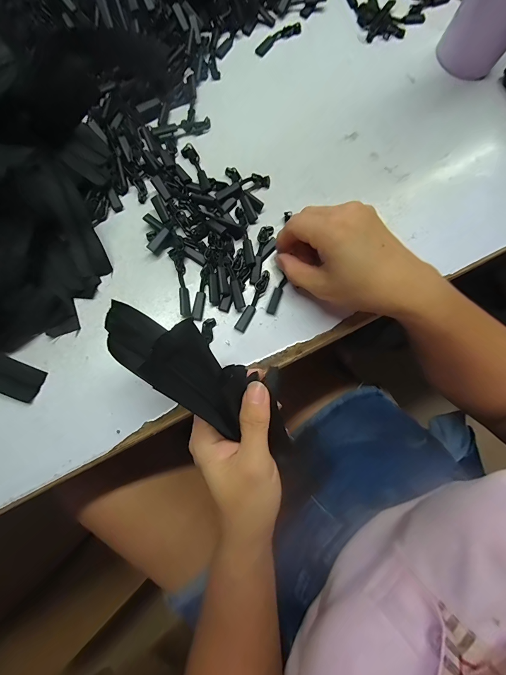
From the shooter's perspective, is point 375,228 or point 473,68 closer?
point 375,228

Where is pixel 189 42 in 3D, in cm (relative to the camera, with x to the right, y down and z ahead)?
(-6.3, -29.2, 29.6)

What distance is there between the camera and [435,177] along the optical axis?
0.297m

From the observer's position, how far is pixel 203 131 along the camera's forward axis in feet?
0.958

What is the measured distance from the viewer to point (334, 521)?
294 millimetres

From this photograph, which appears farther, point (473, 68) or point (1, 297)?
point (473, 68)

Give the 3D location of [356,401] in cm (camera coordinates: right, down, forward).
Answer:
(13.8, 8.6, 40.1)

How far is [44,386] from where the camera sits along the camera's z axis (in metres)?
0.238

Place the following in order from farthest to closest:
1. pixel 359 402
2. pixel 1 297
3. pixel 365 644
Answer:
1. pixel 359 402
2. pixel 1 297
3. pixel 365 644

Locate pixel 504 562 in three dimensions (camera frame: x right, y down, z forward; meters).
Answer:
(0.145, 0.129, 0.173)

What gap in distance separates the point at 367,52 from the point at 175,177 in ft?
0.833

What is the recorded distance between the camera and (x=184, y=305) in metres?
0.254

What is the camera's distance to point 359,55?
32.0cm

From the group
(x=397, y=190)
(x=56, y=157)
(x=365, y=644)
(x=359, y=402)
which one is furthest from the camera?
(x=359, y=402)

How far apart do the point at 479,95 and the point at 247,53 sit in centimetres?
24.9

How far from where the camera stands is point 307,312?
0.263 meters

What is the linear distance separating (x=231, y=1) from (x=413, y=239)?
30.2cm

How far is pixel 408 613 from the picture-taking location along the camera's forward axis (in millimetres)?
177

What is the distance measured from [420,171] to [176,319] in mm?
280

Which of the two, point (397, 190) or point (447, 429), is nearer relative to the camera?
point (397, 190)

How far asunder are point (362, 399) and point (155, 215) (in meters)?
0.333

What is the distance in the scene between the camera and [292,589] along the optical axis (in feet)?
0.916

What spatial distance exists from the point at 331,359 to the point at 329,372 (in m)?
0.026
